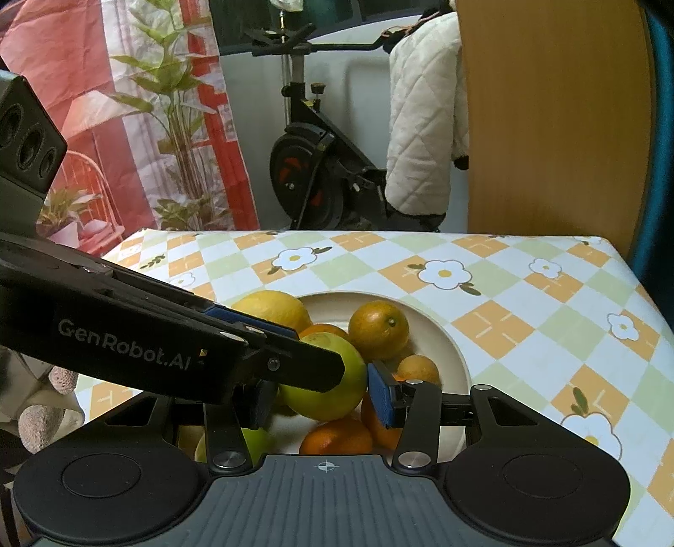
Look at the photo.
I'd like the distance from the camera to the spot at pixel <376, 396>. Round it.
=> 12 cm
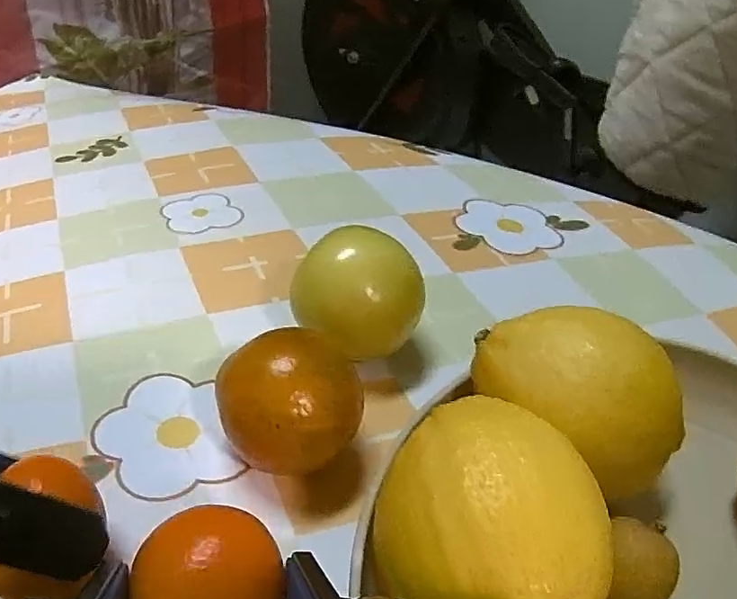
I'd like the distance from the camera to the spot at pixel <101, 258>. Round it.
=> 29 cm
